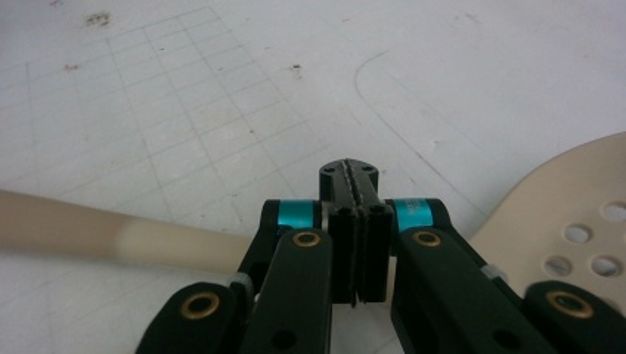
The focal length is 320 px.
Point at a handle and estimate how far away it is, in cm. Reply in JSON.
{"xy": [89, 233], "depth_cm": 11.5}
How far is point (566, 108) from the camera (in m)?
0.15
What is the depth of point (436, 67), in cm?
17.6
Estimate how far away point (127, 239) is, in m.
0.11
